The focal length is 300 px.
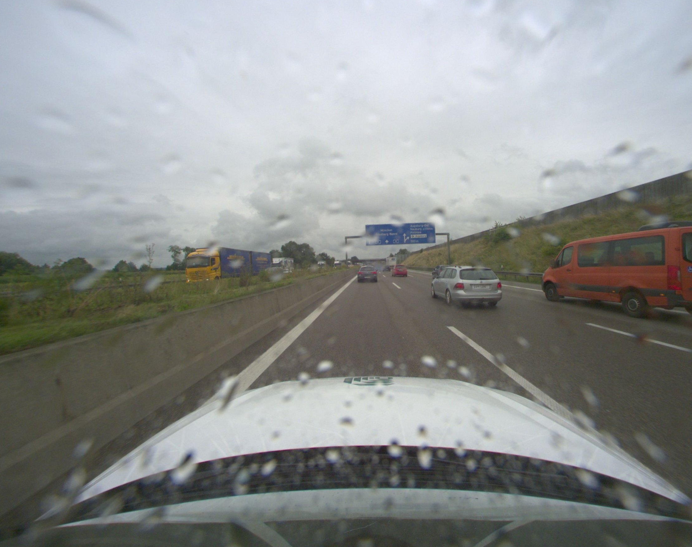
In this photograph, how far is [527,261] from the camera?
107 ft

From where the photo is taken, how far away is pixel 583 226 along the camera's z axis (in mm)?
29979

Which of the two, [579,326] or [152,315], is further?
[579,326]

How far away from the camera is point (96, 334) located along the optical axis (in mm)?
3108

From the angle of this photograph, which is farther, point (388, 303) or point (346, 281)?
point (346, 281)

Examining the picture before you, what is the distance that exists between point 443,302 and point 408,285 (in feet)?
32.4

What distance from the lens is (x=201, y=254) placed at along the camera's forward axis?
30.9m

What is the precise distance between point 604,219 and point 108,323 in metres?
37.7

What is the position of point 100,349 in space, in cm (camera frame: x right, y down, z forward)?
(-224, 68, 294)

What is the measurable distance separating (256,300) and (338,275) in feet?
56.0

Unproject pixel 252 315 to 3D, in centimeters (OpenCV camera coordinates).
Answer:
(-191, 84, 639)

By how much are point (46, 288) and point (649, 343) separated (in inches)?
398

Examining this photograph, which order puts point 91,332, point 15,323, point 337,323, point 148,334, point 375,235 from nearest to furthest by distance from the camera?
point 91,332, point 148,334, point 15,323, point 337,323, point 375,235

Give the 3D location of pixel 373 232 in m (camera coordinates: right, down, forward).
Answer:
(5.71, -8.17, 60.63)

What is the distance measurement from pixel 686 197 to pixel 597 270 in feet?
70.9

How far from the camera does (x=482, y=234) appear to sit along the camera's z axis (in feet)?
214

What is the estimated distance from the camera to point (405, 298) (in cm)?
1341

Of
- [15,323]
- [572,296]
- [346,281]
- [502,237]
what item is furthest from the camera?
[502,237]

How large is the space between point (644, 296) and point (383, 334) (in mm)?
7065

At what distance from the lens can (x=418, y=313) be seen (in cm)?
929

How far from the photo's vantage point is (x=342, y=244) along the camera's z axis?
61035 mm

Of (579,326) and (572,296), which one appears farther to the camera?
(572,296)

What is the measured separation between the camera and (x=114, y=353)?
307cm
